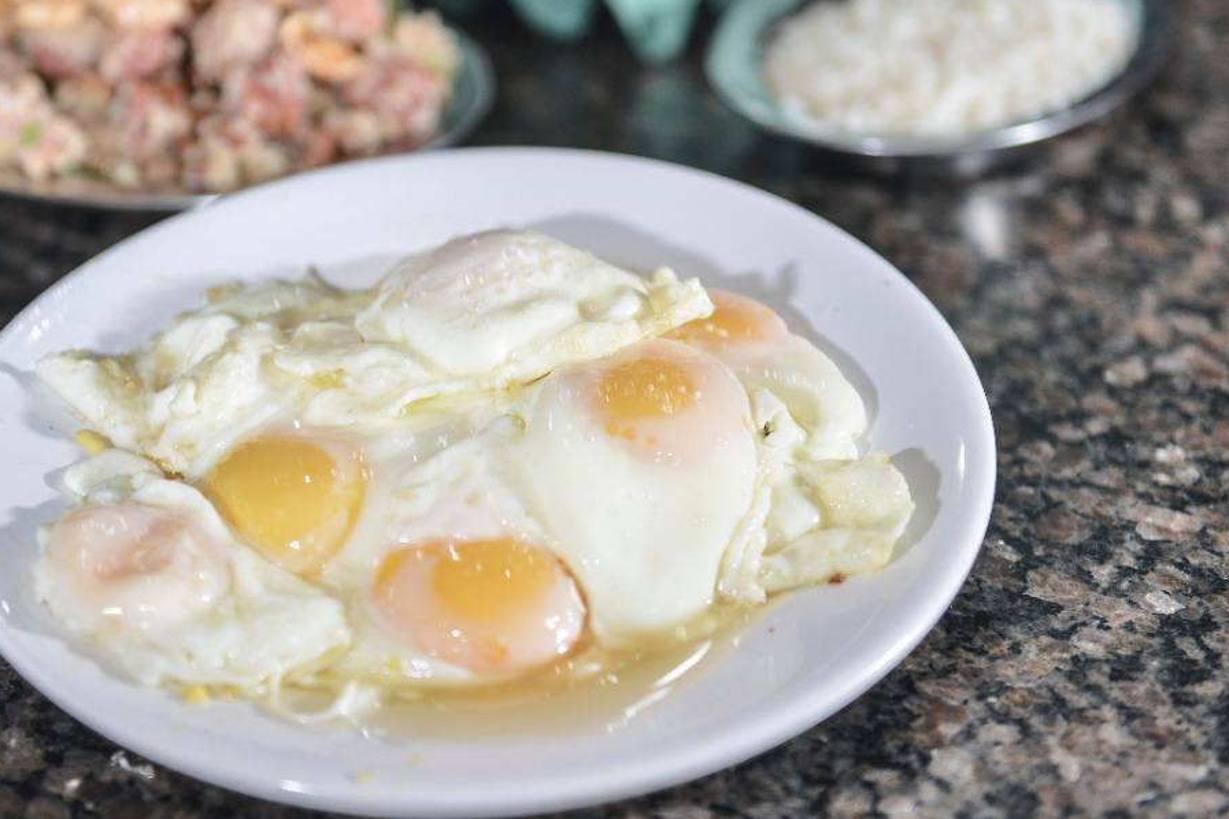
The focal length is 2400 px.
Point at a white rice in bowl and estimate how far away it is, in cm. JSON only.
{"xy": [947, 54], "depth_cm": 77.7}
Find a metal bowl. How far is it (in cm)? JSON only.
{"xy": [114, 195], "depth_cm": 72.8}
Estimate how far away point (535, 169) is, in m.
0.699
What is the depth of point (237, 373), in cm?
60.6
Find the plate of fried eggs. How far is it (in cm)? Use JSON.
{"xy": [469, 482], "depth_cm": 57.3}
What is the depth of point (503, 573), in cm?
55.6
